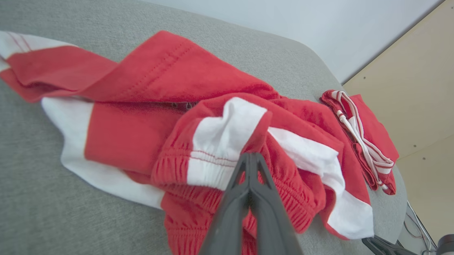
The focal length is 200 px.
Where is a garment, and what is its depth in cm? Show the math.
Pixel: (159, 114)
Opposite edges: (145, 204), (216, 57)
Size in the image = sqrt((216 - 145)^2 + (204 - 57)^2) = 163 px
True size: about 11.1 cm
Distance from the camera = focal length * true size / size in the image = 200 * 11.1 / 163 = 13.6 cm
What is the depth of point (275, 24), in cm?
60.0
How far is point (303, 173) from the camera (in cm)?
14.5
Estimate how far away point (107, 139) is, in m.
0.111
